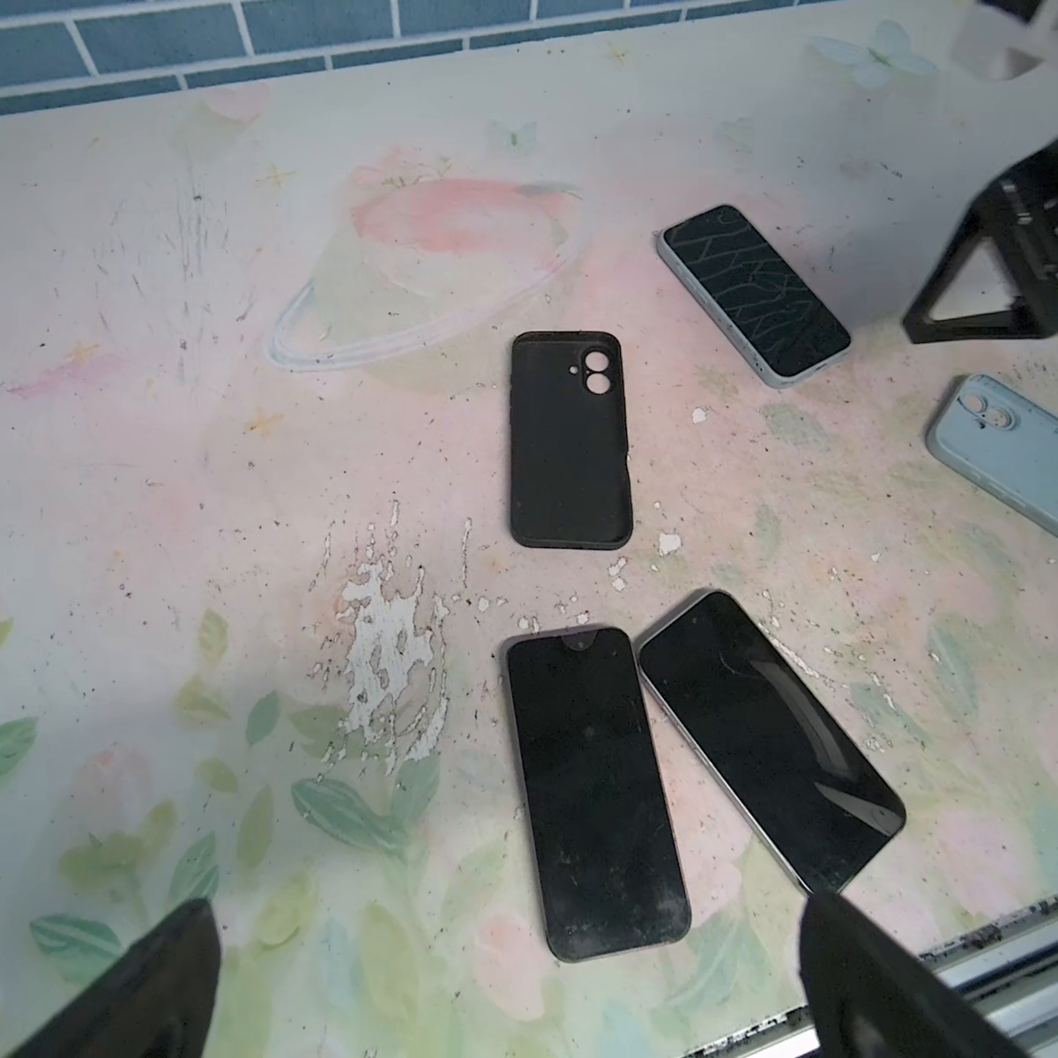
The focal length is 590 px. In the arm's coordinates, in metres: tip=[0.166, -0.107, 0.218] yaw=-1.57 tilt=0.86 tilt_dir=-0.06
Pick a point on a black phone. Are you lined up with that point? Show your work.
Black phone: at (589, 787)
Going straight down, the gripper lands at: (470, 872)
Error right in the picture ≈ 0.060 m
Error up in the picture ≈ 0.036 m
Picture right, in the arm's axes = (cos(yaw), sin(yaw)) = (cos(-1.57), sin(-1.57)) = (0.001, -1.000)
Picture up, in the arm's axes = (-sin(yaw), cos(yaw)) = (1.000, 0.001)
Move = error right × picture right + error up × picture up = 0.060 × (0.001, -1.000) + 0.036 × (1.000, 0.001) = (0.036, -0.060) m
New position = tip + move = (0.166, -0.107) + (0.036, -0.060) = (0.202, -0.167) m
Distance to move = √(0.036² + (-0.060)²) = 0.070 m
Lined up (within 0.02 m)? 0.070 ≥ 0.02, so no
